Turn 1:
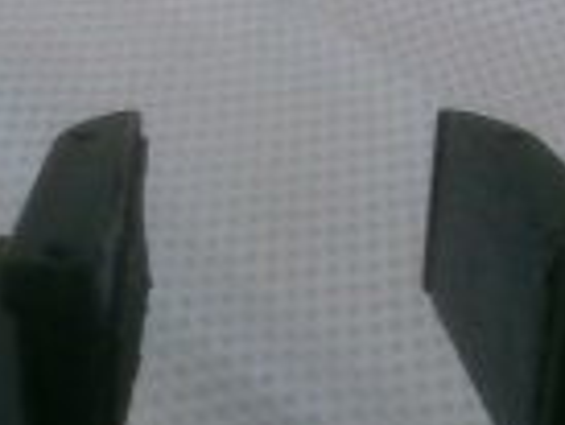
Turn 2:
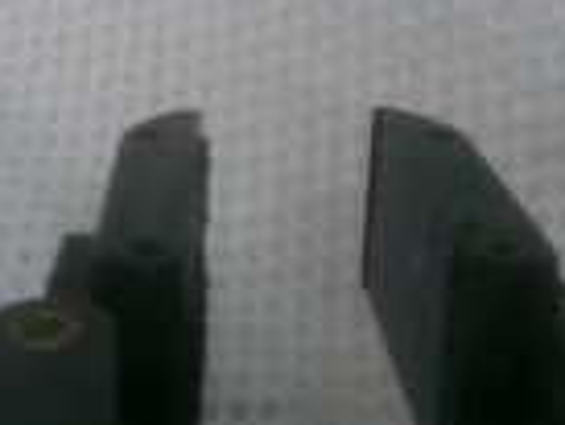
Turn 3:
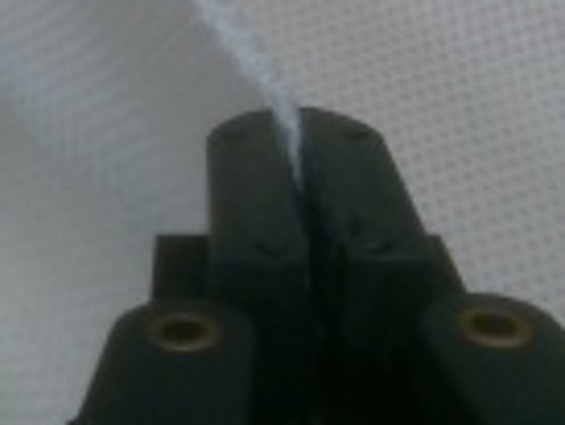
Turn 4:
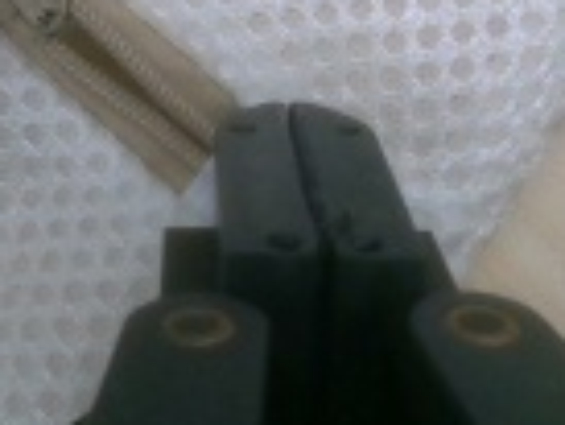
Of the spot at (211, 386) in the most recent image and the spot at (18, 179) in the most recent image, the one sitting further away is the spot at (18, 179) in the most recent image.
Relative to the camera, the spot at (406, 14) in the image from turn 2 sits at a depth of 124 mm.
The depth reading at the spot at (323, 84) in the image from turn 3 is 230 mm.
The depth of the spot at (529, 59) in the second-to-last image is 233 mm.
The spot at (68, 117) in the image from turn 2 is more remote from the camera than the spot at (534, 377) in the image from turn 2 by 49 mm.
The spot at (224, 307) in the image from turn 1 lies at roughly 185 mm from the camera.
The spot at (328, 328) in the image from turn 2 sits 114 mm from the camera.
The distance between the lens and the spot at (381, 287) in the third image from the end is 96 mm.
